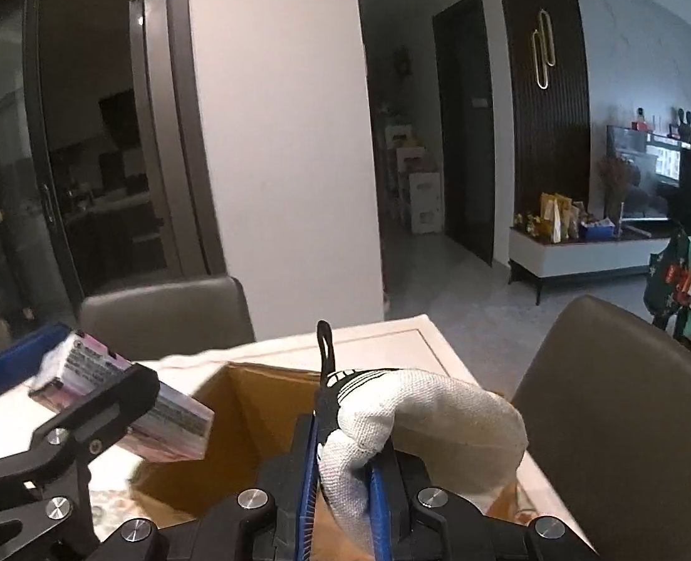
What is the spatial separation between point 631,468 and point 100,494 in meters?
0.59

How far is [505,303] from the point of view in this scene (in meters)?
2.26

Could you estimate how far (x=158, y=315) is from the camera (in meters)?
0.64

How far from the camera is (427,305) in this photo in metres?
2.35

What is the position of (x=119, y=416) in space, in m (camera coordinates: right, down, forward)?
(-0.073, 0.042, 0.103)

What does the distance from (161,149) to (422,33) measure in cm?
283.7

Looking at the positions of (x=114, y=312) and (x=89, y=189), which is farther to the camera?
(x=89, y=189)

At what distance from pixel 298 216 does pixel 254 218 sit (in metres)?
0.16

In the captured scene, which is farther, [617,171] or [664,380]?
[617,171]

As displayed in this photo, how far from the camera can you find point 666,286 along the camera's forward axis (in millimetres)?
884

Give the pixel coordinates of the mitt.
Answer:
(421, 423)

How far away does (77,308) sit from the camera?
4.699ft

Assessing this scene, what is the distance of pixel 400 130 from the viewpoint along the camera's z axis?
3745 millimetres

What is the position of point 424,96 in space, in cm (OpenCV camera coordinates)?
(75.7, -179.3, 339.0)

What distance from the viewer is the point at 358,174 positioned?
4.503ft

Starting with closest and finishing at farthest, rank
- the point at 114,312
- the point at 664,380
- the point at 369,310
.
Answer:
1. the point at 664,380
2. the point at 114,312
3. the point at 369,310

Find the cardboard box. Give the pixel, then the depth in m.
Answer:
(233, 411), 0.316 m

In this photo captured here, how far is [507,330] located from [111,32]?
3.98 metres

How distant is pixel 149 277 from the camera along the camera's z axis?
10.174ft
